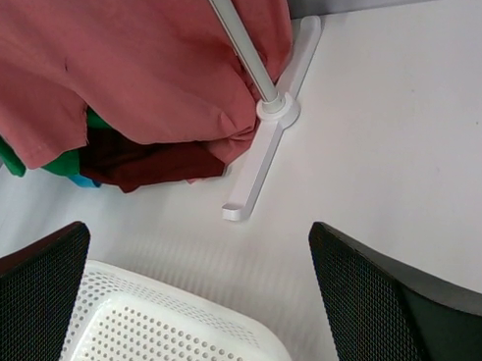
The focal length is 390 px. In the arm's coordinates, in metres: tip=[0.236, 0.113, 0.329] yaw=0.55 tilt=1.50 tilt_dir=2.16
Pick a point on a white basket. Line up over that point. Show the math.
White basket: at (149, 348)
Spot straight below the gripper: (342, 355)
Offset right in the picture ≈ -0.230 m
Offset up in the picture ≈ 0.027 m
Picture right, in the arm's axes = (cos(yaw), sin(yaw)) = (cos(0.55), sin(0.55)) = (0.853, 0.523)
Picture up, in the arm's axes = (-sin(yaw), cos(yaw)) = (-0.523, 0.853)
Move = offset right * picture right + offset up * picture up = -0.230 * (0.853, 0.523) + 0.027 * (-0.523, 0.853) = (-0.210, -0.097) m
Goal = tip + move = (0.236, 0.113) + (-0.210, -0.097) = (0.026, 0.016) m
Length of the move = sqrt((-0.210)^2 + (-0.097)^2) = 0.231 m
Already lined up (within 0.02 m)? 0.231 >= 0.02, so no
